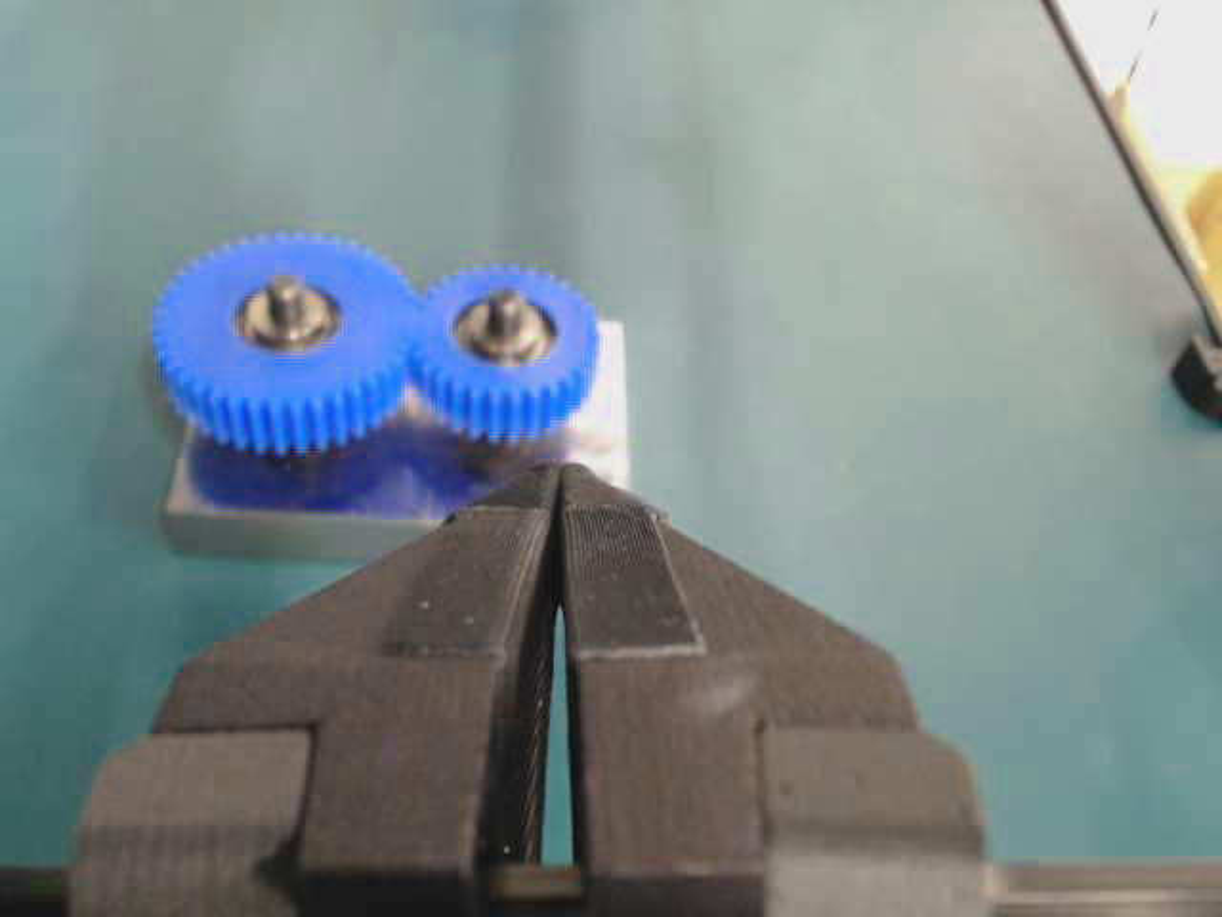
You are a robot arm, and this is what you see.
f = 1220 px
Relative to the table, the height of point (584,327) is 6.8 cm.
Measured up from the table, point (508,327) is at 7.7 cm.
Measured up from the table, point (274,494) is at 2.3 cm.
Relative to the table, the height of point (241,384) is 6.7 cm.
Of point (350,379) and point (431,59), point (350,379) is higher.
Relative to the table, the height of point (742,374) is 0.0 cm.
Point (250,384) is 6.7 cm above the table.
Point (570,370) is 6.8 cm above the table.
